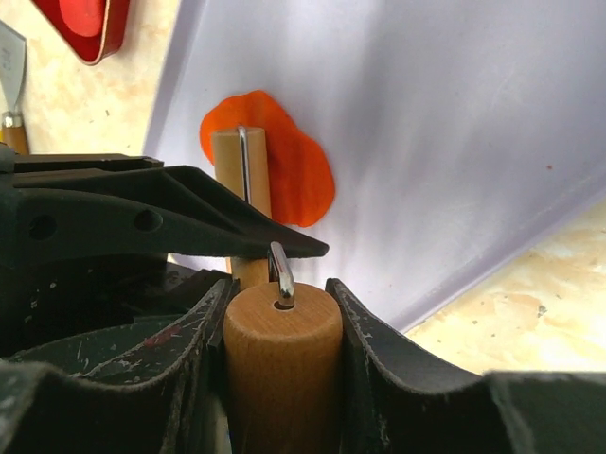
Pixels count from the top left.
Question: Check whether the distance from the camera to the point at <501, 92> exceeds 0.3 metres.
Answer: no

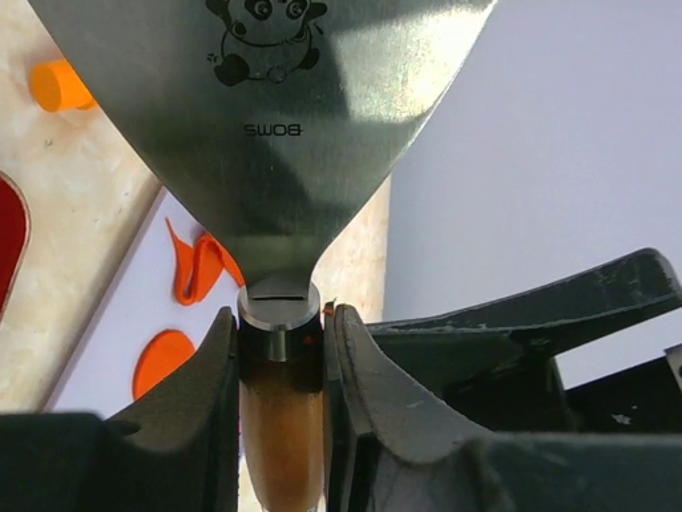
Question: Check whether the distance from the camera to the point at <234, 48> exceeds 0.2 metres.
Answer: no

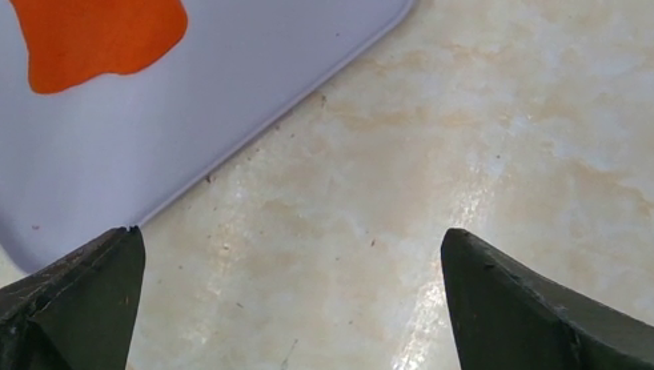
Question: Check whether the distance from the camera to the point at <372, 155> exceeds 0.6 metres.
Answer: no

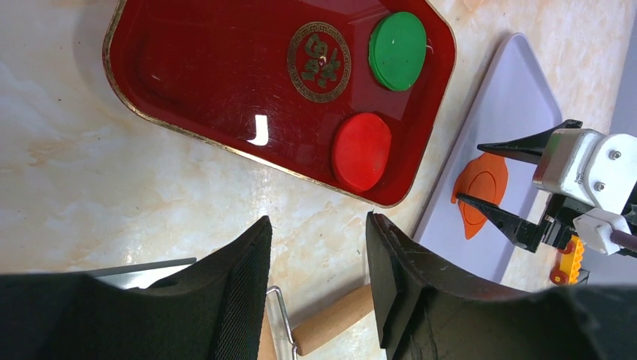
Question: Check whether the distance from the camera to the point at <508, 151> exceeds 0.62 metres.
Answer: no

